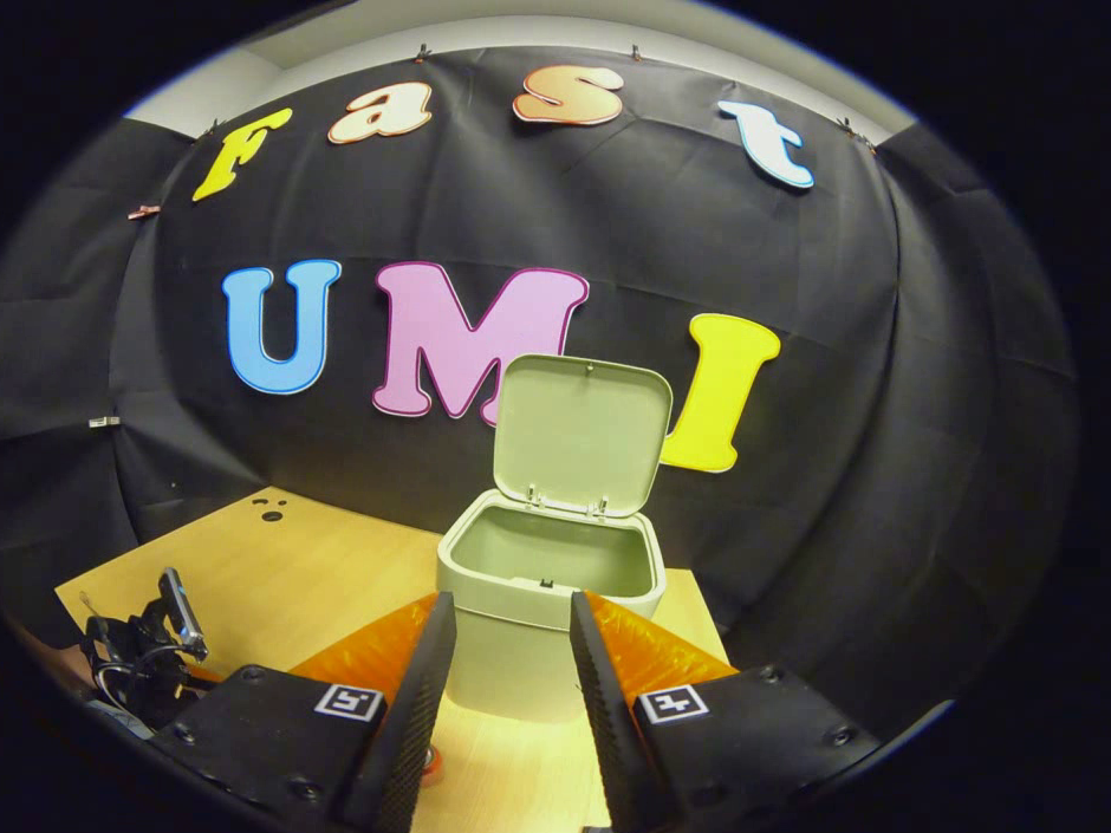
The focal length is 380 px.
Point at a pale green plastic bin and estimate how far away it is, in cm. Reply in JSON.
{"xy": [547, 539], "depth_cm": 48.3}
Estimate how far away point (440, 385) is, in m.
0.63
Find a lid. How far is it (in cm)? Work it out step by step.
Position in the image: (585, 409)
Opposite edges: (498, 421), (660, 448)
Apparent size = sqrt((660 - 498)^2 + (448 - 421)^2) = 164 px
Physical size ≈ 19.0 cm
Distance from the camera = focal length * physical size / apparent size = 380 * 19.0 / 164 = 44.0 cm
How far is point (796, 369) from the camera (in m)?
0.50
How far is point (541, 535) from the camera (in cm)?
48.2
